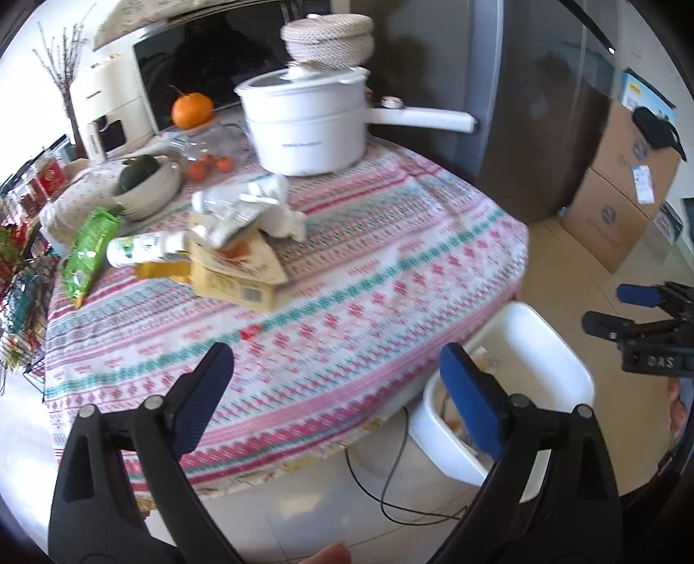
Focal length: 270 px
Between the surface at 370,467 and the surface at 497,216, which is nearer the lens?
surface at 497,216
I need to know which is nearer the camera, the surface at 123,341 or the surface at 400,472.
surface at 123,341
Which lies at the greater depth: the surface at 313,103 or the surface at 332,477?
surface at 332,477
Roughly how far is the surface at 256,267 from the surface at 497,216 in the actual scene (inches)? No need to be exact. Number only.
13
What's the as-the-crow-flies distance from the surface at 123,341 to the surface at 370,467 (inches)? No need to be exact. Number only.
18
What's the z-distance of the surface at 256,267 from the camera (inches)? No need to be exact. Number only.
11
